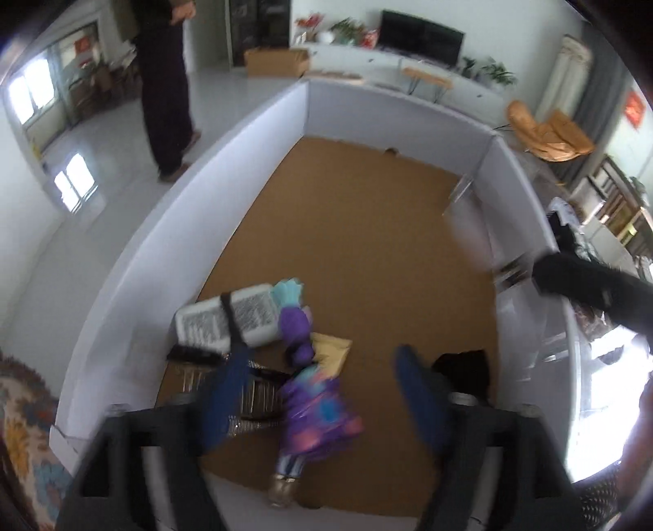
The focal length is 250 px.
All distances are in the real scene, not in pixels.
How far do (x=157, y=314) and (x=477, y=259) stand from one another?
339mm

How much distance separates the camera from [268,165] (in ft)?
0.957

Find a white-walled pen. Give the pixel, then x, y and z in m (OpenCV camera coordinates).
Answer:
(229, 196), at (-0.093, -0.084, 0.231)

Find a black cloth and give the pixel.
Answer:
[463, 370]

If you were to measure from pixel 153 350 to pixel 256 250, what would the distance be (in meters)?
0.141

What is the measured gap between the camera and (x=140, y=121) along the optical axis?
65.51 inches

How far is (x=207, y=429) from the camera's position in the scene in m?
0.066

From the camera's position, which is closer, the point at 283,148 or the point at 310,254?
the point at 310,254

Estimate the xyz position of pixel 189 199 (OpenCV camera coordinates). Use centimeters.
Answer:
(-10.7, -6.6, 17.7)

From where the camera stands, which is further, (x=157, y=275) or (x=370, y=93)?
(x=370, y=93)

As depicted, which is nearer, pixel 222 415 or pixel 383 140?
pixel 222 415

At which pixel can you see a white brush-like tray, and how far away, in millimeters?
(222,322), 181 millimeters

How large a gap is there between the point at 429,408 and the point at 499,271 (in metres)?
0.262

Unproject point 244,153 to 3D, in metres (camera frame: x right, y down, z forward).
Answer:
(-0.080, -0.133, 0.231)

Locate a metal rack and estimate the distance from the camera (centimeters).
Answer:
(257, 396), 16.6 centimeters

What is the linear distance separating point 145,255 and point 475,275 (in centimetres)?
32.0

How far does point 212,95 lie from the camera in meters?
1.803

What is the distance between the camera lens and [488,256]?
0.266m

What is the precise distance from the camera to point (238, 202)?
0.830 ft

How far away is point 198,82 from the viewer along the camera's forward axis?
2.111 metres

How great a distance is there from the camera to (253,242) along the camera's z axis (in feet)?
0.839
